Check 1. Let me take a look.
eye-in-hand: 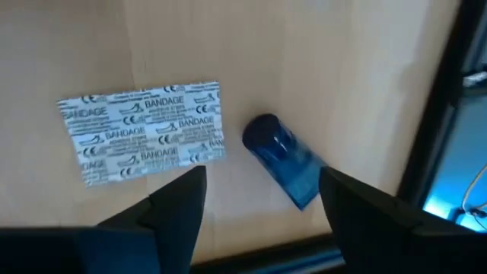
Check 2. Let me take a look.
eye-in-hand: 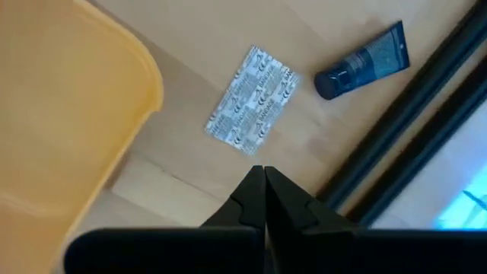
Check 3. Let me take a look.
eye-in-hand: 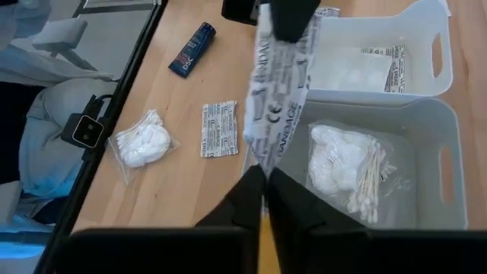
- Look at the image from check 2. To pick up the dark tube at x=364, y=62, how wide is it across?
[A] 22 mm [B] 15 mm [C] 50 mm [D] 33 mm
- D
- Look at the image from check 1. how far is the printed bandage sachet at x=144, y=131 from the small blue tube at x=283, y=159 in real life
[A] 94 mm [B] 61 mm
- A
